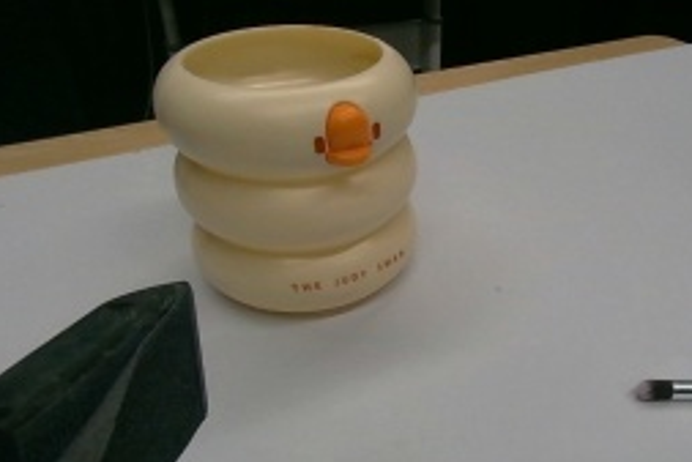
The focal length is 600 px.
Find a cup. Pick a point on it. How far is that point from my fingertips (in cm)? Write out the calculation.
Where the fingertips would meet: pixel (483, 315), depth ~ 11.4 cm
Cup: pixel (291, 165), depth ~ 21.0 cm
Ahead = object depth - fingertip depth = 21.0 - 11.4 = 9.6 cm
Right of the fingertips ~ -6.0 cm
Down from the fingertips ~ -4.7 cm
Straight-line distance = sqrt(ahead**2 + right**2 + down**2) = sqrt(9.6**2 + (-6.0)**2 + (-4.7)**2) = 12.3 cm
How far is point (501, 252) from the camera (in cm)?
30.4
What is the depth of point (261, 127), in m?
0.203
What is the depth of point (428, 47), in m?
1.802
